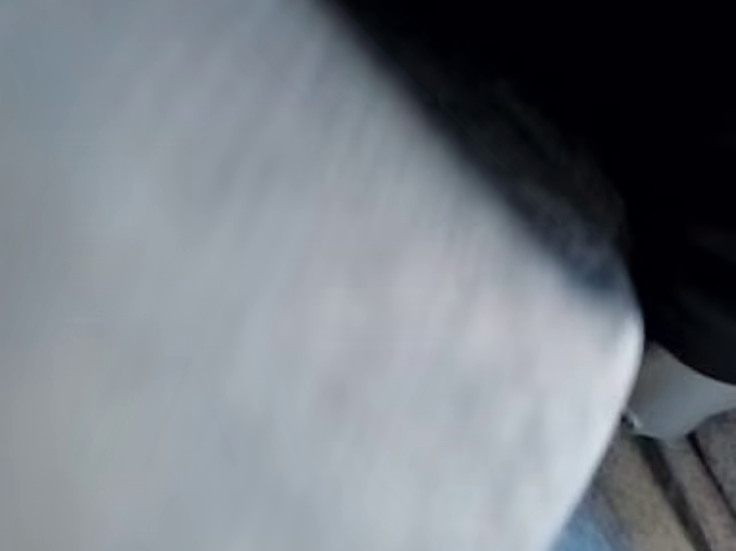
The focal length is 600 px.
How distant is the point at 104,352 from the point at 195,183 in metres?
0.02

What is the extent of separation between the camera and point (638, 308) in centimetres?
7.5

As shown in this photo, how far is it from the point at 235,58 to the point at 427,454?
0.05 metres

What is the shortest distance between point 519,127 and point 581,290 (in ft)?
0.07

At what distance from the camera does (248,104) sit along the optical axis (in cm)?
6.9

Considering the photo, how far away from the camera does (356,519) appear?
63 mm

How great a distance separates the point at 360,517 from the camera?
0.06 metres

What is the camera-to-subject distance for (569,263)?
0.07m

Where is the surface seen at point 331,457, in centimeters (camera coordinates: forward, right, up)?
(6.4, -0.4, -2.0)

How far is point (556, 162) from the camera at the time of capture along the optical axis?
7.3 centimetres

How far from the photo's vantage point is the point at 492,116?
0.07 meters

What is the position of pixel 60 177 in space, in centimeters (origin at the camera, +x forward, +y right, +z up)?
(6.5, -2.9, 0.9)

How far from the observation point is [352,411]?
6.6cm

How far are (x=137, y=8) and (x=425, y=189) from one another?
34mm

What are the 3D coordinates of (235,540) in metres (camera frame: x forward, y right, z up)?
(0.060, -0.013, -0.027)

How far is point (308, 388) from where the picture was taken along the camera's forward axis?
0.214 feet
